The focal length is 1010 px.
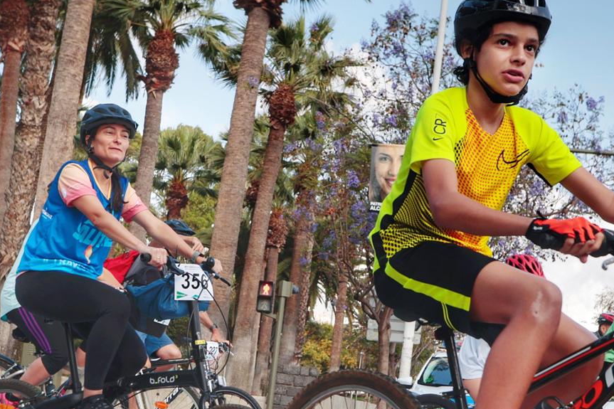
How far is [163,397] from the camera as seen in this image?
5.69 meters

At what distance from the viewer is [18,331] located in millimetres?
5694

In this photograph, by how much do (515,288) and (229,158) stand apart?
17.1m

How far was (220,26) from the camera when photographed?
92.2ft

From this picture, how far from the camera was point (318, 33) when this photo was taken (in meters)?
31.2

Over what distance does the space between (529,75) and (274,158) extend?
25.7 metres

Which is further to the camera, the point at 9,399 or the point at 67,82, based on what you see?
the point at 67,82

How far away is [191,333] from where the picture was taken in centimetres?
542

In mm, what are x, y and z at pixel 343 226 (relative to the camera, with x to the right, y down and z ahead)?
(989, 616, 27900)

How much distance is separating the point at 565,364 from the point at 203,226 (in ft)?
141

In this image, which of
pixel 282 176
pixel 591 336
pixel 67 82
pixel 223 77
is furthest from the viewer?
pixel 282 176

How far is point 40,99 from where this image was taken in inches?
810

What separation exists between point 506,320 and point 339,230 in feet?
82.2

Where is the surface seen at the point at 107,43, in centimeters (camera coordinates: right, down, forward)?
(-534, -428, 2736)

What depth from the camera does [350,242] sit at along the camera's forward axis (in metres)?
28.0

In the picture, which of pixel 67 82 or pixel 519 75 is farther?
pixel 67 82

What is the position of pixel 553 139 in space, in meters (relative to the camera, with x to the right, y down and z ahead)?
(0.87, -0.23, 3.63)

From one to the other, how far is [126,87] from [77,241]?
2307 cm

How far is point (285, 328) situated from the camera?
1476 inches

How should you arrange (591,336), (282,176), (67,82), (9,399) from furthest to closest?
(282,176), (67,82), (9,399), (591,336)

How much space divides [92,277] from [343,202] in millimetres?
22020

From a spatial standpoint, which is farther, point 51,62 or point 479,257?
point 51,62

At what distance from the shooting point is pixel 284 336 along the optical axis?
3705 cm
